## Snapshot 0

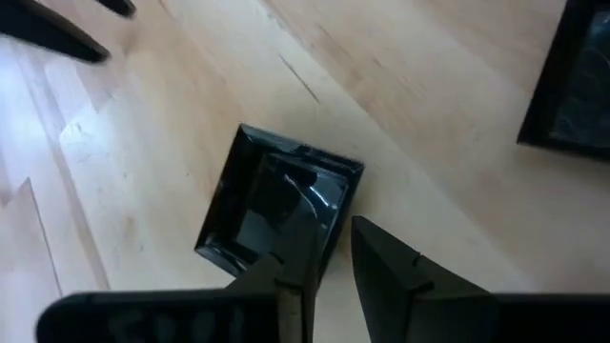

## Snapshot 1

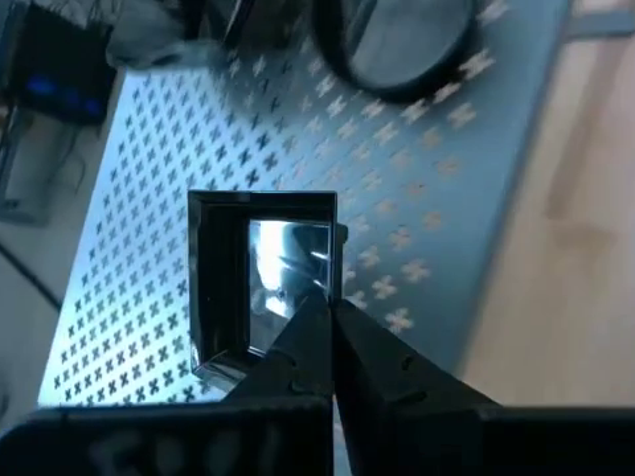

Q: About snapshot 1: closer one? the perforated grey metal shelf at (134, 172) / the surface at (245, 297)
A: surface at (245, 297)
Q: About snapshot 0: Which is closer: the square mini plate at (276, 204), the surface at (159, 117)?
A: square mini plate at (276, 204)
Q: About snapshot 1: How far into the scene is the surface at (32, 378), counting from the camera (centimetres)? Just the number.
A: 204.3
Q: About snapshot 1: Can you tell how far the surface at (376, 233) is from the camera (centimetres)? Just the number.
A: 13.9
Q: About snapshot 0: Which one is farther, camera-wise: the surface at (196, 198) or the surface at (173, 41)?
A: surface at (173, 41)
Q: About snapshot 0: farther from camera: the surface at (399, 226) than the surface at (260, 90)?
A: no
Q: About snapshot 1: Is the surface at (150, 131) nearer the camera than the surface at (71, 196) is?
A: yes
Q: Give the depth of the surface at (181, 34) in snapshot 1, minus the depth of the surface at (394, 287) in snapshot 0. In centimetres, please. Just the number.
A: 13.6
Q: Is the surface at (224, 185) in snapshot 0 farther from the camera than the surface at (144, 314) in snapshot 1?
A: no
